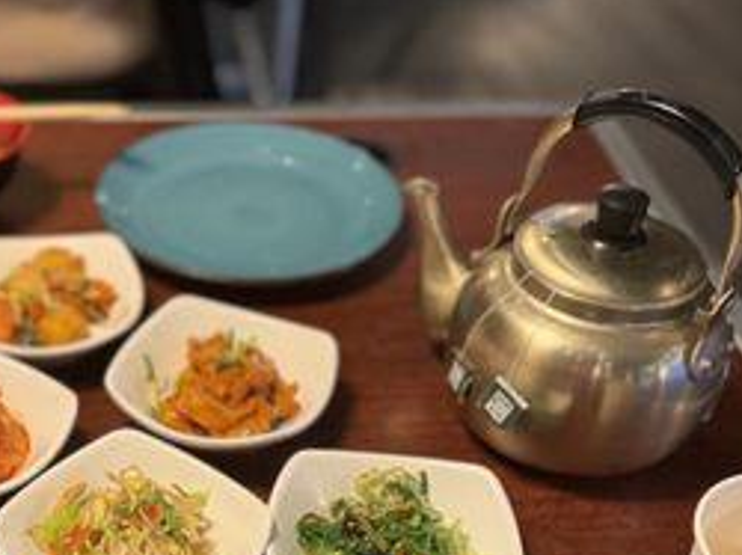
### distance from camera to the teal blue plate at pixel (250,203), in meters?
0.831 m.

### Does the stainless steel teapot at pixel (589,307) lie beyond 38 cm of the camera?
Yes.

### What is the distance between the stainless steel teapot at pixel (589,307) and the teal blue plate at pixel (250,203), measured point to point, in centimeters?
26.9 cm.

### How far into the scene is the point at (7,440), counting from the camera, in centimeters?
65.8 cm.

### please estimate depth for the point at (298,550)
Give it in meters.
0.609 m.

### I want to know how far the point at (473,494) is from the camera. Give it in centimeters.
62.8 cm.

